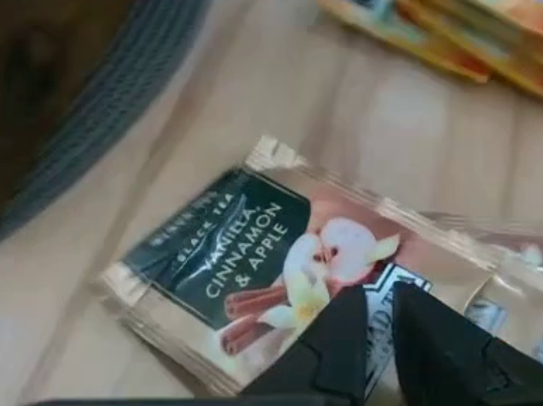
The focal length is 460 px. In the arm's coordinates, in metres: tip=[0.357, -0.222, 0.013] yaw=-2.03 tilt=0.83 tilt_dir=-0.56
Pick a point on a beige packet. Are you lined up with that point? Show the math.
Beige packet: pixel (287, 236)
Going straight down, the gripper lands at: (361, 317)
Offset right in the picture: about -0.022 m
Offset up in the picture: about 0.019 m
Picture right, in the arm's axes = (cos(yaw), sin(yaw)) = (cos(-2.03), sin(-2.03)) = (-0.443, -0.896)
Picture up, in the arm's axes = (-sin(yaw), cos(yaw)) = (0.896, -0.443)
Move = offset right * picture right + offset up * picture up = -0.022 * (-0.443, -0.896) + 0.019 * (0.896, -0.443) = (0.027, 0.011) m
Goal = tip + move = (0.357, -0.222) + (0.027, 0.011) = (0.384, -0.211) m
Length of the move = sqrt(0.027^2 + 0.011^2) = 0.029 m
Lined up (within 0.02 m)? 0.029 >= 0.02, so no
